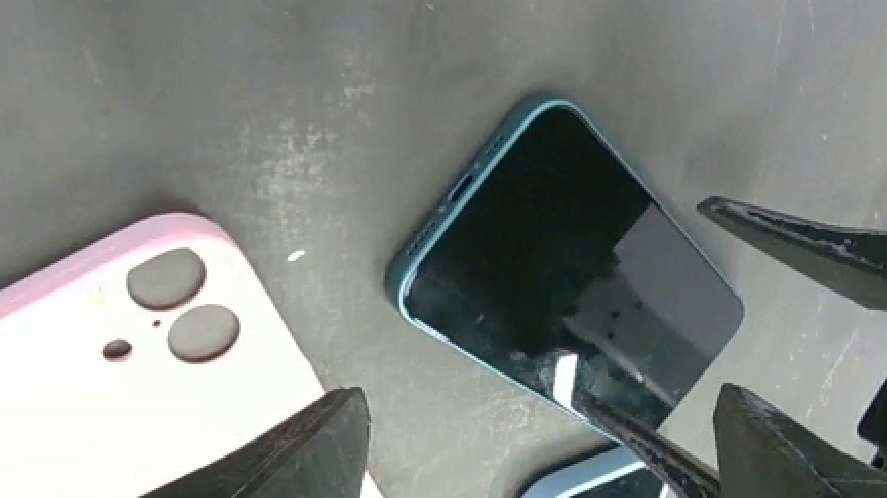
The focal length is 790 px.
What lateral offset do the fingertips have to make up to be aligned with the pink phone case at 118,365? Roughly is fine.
9 centimeters left
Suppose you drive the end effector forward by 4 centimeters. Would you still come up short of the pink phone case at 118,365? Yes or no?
No
